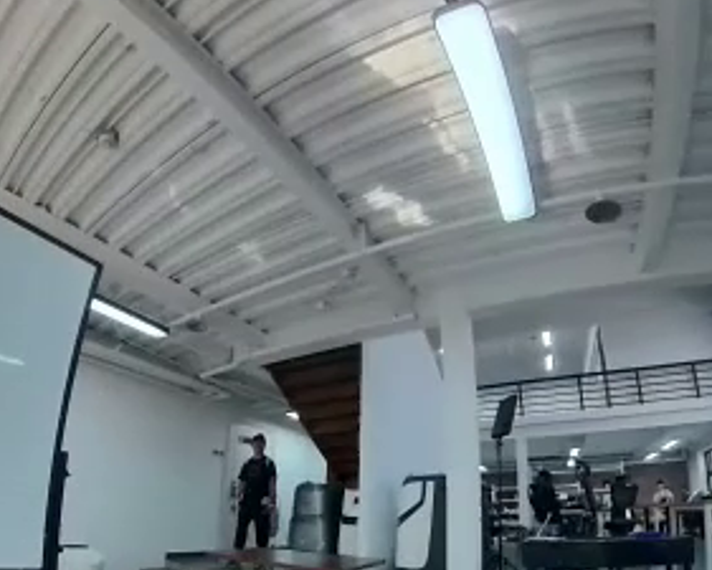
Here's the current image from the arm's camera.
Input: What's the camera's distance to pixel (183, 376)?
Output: 442.9 cm.
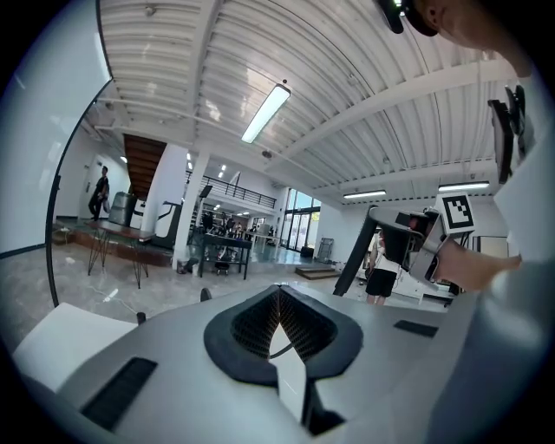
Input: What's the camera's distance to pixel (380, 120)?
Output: 130.5 cm.
